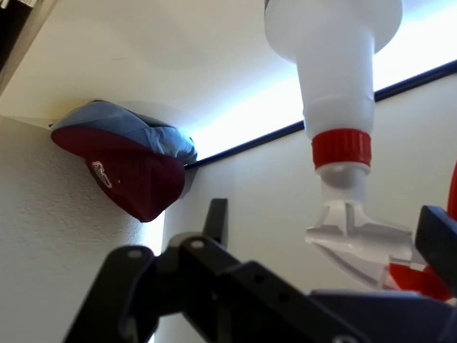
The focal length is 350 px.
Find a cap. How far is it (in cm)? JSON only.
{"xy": [101, 132], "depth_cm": 61.9}
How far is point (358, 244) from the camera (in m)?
0.186
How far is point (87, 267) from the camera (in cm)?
73.0
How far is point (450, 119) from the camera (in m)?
0.436
